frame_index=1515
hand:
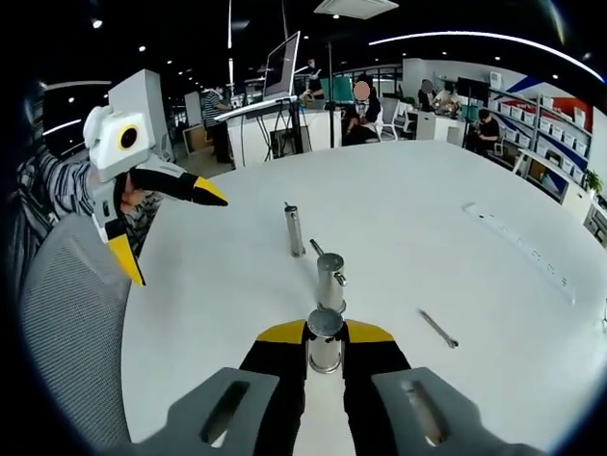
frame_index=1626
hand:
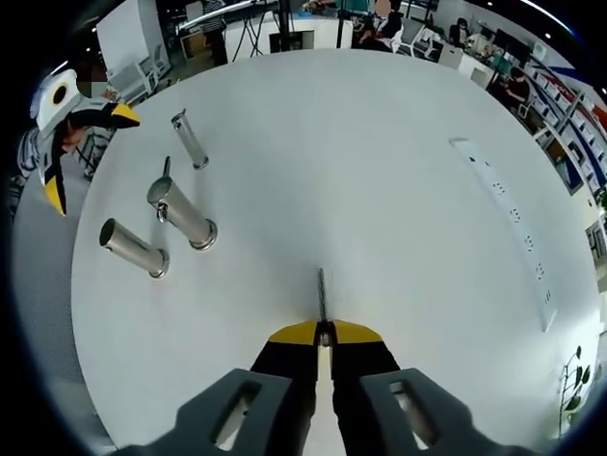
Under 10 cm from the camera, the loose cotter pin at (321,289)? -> no
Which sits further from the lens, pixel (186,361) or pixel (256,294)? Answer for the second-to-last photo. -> pixel (256,294)
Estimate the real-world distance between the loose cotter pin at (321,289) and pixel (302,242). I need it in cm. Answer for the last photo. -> 3.7 cm
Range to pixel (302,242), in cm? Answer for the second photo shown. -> 14.6 cm
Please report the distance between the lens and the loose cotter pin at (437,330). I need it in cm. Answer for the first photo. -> 14.0 cm
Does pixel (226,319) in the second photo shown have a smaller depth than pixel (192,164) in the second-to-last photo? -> yes
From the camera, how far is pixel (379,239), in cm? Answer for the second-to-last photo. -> 25.2 cm
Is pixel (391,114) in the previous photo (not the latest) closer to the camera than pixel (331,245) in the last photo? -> no
